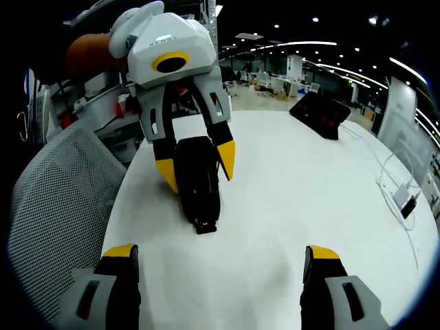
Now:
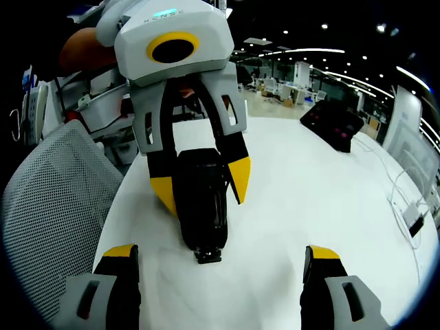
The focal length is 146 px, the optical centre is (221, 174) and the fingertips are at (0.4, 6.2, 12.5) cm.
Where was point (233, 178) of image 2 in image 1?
[222, 158]
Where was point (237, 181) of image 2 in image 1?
[225, 161]
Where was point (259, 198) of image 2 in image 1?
[249, 185]
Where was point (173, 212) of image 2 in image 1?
[174, 189]
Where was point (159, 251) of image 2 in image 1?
[162, 232]
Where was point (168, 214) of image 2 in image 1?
[169, 198]
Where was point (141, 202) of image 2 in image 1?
[144, 190]
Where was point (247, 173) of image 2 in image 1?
[233, 153]
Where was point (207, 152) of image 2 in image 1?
[201, 139]
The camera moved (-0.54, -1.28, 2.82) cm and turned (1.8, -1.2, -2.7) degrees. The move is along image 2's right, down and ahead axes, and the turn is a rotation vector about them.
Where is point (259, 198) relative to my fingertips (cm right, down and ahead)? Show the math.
Match in image 1: (249, 185)
Lens distortion: small
Without the rotation = (249, 185) rotated by (-1.8, 1.2, 2.7) degrees = (252, 191)
Disparity in x = 252 - 259 = -7 px, too small to triangulate
Depth: about 20.0 cm
Right of the camera: about 5.4 cm
Down from the camera: about 3.3 cm
Offset = (right, down, depth) - fingertips = (5.4, 3.3, 20.0) - (0.4, 6.2, 12.5) = (5.0, -2.9, 7.5) cm
Between the fingers? no
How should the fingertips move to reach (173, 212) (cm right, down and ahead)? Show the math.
Match in image 1: (174, 189)
Lens distortion: too large to triangulate
Depth: about 14.2 cm
Right of the camera: about -4.9 cm
Down from the camera: about 3.9 cm
Offset = (right, down, depth) - fingertips = (-4.9, 3.9, 14.2) - (0.4, 6.2, 12.5) = (-5.3, -2.3, 1.7) cm
Between the fingers? no
